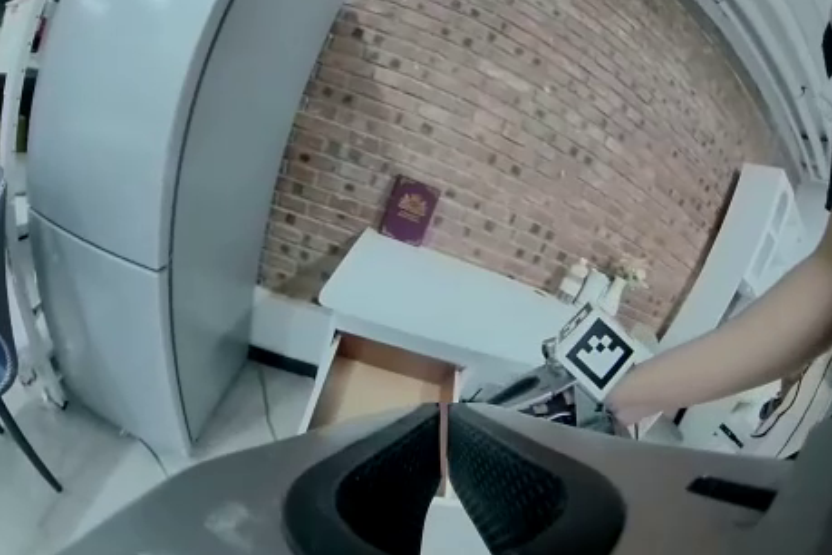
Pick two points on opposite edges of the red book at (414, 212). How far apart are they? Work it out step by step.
True size: about 16.4 cm
Edge pixels: (386, 203), (431, 218)
Size in the image = sqrt((431 - 386)^2 + (218 - 203)^2) = 47 px
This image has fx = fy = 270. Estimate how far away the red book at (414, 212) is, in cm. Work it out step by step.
Depth = focal length * true size / size in the image = 270 * 16.4 / 47 = 94.2 cm
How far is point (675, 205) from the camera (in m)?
1.124
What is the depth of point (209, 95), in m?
0.349
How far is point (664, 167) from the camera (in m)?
1.046
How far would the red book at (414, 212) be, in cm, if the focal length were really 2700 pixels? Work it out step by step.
Depth = focal length * true size / size in the image = 2700 * 16.4 / 47 = 942.1 cm
